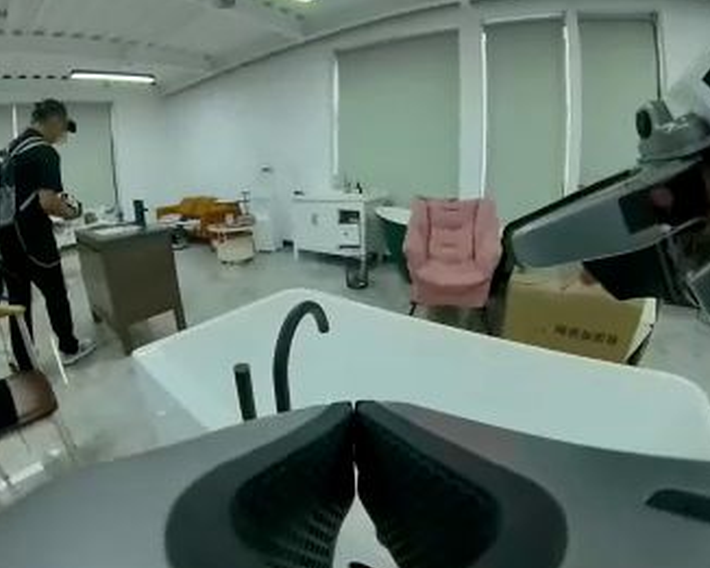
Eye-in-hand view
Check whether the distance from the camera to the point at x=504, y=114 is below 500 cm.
yes
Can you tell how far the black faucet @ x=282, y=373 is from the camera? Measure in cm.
approx. 50 cm
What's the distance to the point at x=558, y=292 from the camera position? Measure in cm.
approx. 160 cm
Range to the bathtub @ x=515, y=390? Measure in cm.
approx. 87 cm
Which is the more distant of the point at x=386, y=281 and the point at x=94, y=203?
the point at x=94, y=203
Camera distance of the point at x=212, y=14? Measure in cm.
approx. 266 cm
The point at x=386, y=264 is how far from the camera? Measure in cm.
approx. 363 cm
